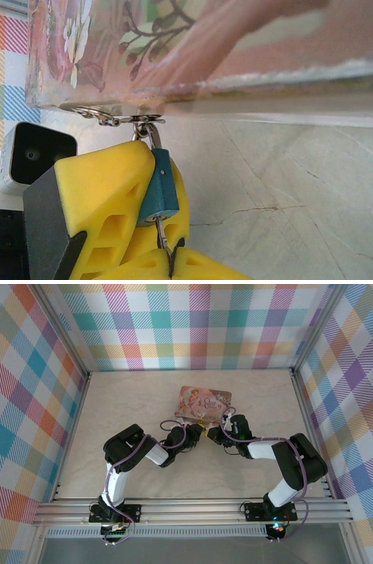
the padlock at pixel <158, 185> fingertip range	2.7 cm
